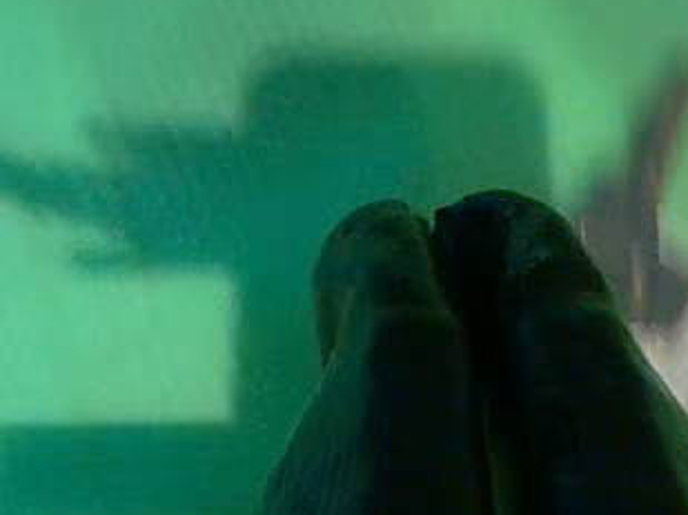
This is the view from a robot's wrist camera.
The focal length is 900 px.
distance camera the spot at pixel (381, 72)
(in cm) ~12.8 centimeters
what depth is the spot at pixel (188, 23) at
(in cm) ~12.9 centimeters
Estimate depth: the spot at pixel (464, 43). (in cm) ~13.0 centimeters
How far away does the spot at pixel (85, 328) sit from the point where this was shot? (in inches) ~4.6 inches
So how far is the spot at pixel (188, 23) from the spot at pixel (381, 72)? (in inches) ~1.1 inches
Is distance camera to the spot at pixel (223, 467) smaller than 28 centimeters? yes
